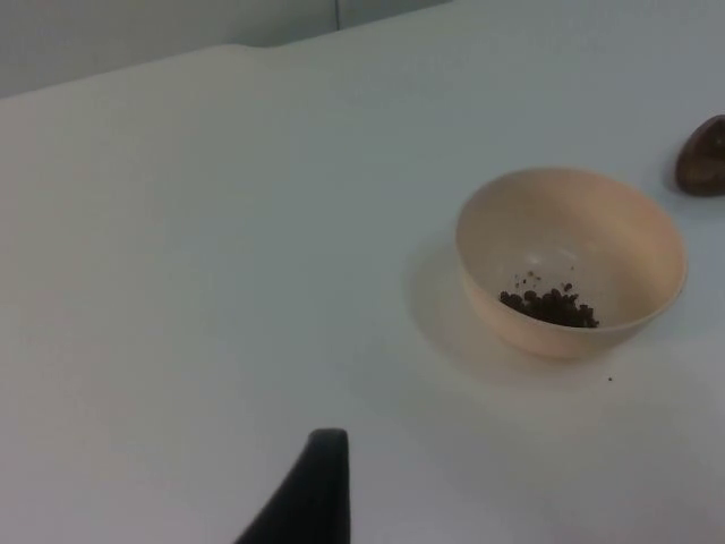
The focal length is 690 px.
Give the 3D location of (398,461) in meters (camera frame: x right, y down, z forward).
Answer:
(0.019, 0.108, 0.423)

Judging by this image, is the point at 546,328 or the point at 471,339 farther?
the point at 471,339

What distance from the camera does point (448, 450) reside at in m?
0.43

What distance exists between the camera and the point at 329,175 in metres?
0.60

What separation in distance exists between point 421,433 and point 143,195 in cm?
31.3

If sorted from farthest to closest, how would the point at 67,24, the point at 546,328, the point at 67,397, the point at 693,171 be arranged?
the point at 67,24, the point at 693,171, the point at 67,397, the point at 546,328

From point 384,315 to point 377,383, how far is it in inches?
2.24

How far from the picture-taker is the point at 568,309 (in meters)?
0.49

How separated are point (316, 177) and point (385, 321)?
0.17 meters

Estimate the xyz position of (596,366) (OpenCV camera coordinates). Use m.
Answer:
(0.153, 0.055, 0.467)

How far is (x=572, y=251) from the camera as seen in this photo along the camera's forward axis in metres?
0.52

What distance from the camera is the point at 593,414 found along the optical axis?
1.457ft

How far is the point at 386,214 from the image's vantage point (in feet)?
1.85

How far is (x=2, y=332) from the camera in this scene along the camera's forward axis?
0.49m

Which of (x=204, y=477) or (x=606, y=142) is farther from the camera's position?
(x=606, y=142)

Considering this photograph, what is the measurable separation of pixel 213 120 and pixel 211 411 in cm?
31.1

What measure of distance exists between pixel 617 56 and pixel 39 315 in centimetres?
59.1

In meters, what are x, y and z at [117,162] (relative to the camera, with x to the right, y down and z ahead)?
(-0.217, -0.106, 0.608)

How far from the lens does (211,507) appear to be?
405 millimetres

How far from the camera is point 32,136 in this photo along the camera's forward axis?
24.93 inches

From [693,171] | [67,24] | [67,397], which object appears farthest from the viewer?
[67,24]

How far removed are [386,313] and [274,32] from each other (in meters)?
0.40

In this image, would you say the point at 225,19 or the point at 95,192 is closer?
the point at 95,192
